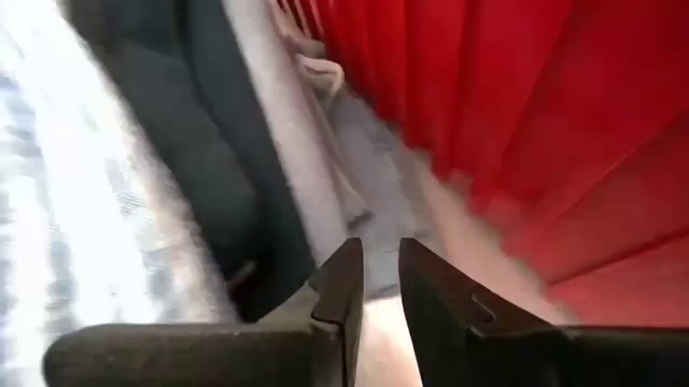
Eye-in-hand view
Question: Looking at this photo, what's the depth of the surface at (601, 192)?
A. 5.0in
B. 2.9in
Answer: A

Question: Depth ordering question: the surface at (651, 333) in front of the surface at (588, 25) relative to the camera?
A. No
B. Yes
Answer: B

Question: Please report the distance between the lens and the surface at (647, 239).
A. 4.9in
B. 2.2in
C. 10.7in
D. 23.5in
Answer: A

